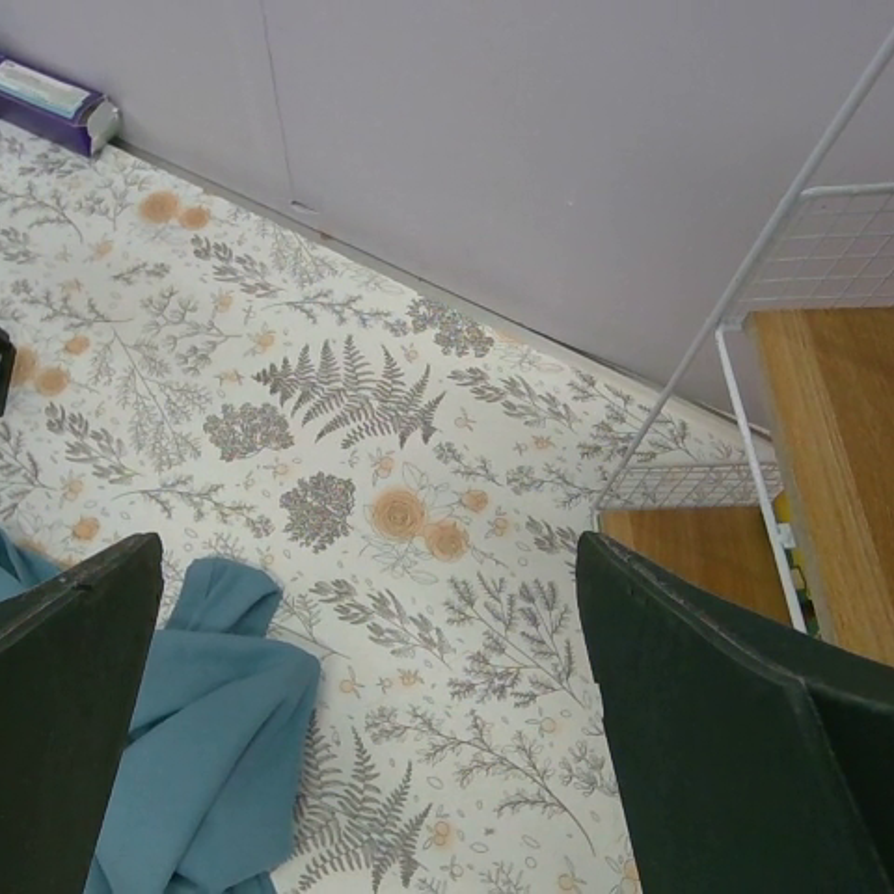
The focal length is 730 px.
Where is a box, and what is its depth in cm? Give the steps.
Pixel: (60, 110)
Opposite edges: (20, 126), (44, 71)
Size in the image = √((44 − 20)² + (126 − 71)²) = 60 px
True size ≈ 5.8 cm
Distance from the camera = focal length × true size / size in the image = 730 × 5.8 / 60 = 70.6 cm
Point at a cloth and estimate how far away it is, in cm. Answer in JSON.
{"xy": [200, 809], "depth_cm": 41.5}
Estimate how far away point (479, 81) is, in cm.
45.6
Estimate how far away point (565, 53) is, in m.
0.404
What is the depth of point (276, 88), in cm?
55.1
